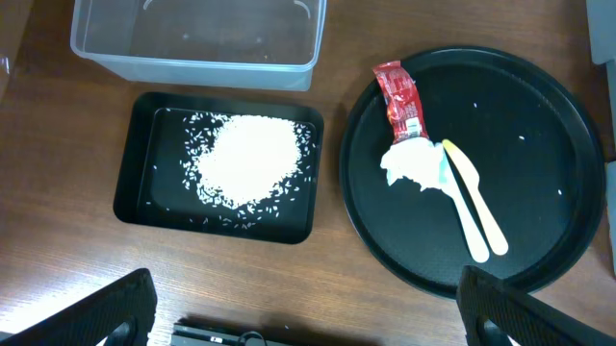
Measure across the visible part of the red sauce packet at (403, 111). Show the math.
Real size ≈ 11.2 cm
Edge pixels: (390, 63), (411, 137)
Size in pixels = √((411 − 390)² + (137 − 63)²) = 77 px
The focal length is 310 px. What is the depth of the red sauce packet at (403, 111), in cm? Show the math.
Distance from the camera = focal length × real size ÷ size in pixels = 310 × 11.2 ÷ 77 = 45.1 cm
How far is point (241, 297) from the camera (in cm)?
43.0
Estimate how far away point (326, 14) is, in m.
0.49
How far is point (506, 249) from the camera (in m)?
0.42
